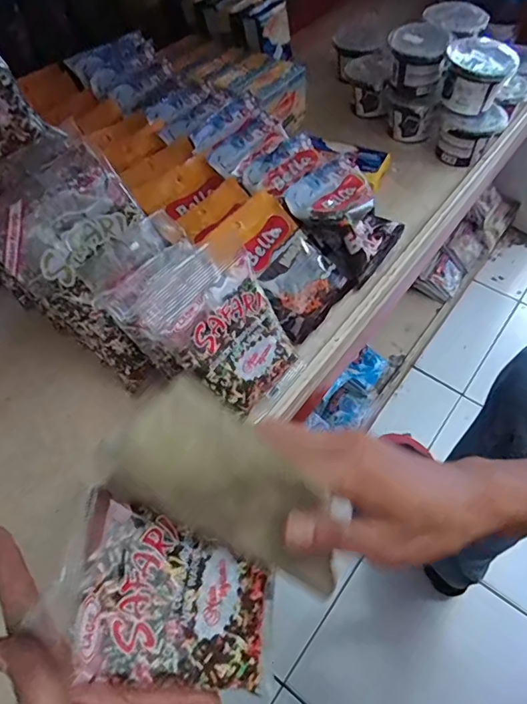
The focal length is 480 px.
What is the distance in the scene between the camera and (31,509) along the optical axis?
0.347 metres

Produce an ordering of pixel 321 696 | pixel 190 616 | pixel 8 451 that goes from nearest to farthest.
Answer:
1. pixel 190 616
2. pixel 8 451
3. pixel 321 696

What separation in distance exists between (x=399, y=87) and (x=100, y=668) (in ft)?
1.965

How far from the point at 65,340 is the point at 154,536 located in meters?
0.235

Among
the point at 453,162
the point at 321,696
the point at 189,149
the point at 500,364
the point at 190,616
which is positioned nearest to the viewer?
the point at 190,616

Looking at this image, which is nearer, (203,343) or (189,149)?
(203,343)

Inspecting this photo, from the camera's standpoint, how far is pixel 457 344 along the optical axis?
1.002m

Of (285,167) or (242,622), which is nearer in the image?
(242,622)

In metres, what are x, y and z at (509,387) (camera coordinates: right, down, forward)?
(0.213, 0.030, 0.418)

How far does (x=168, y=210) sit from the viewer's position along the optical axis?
44.3cm

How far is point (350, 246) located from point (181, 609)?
1.052 ft

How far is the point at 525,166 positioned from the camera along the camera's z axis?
1.135 meters

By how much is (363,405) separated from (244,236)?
1.649ft

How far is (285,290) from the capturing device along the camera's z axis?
413mm

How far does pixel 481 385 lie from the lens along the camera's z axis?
950 mm

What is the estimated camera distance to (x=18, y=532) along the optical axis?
1.110 ft

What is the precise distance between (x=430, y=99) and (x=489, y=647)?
80.0 centimetres

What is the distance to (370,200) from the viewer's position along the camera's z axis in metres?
0.466

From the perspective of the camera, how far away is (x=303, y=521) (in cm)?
23.4

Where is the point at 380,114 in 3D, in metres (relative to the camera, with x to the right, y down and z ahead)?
(0.146, -0.296, 0.603)

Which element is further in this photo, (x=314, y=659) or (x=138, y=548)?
(x=314, y=659)

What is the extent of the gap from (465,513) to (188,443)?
162mm

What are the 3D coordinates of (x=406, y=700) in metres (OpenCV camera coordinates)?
(0.230, 0.561, 0.777)
